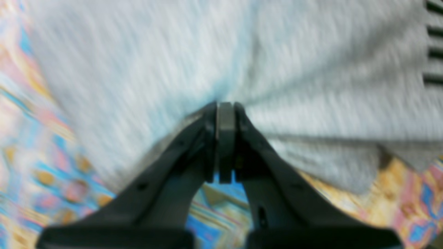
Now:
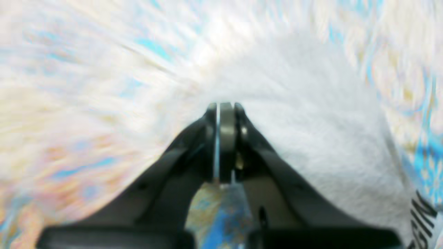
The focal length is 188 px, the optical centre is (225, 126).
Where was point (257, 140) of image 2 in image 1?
on the gripper
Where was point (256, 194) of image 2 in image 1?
on the gripper
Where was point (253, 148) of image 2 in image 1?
on the gripper
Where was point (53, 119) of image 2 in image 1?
out of view
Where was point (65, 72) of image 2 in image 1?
out of view
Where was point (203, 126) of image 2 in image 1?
on the gripper
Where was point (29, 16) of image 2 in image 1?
out of view
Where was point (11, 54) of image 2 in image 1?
out of view
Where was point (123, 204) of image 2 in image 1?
on the gripper
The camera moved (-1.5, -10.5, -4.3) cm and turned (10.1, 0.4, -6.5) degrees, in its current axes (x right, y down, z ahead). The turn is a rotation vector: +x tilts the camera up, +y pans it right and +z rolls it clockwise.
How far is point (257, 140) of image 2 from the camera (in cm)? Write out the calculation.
Match in image 1: it moves with the camera, so can't triangulate
Estimated depth ≈ 8.7 cm
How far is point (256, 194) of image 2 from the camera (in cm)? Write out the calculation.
Match in image 1: it moves with the camera, so can't triangulate
Estimated depth ≈ 8.4 cm
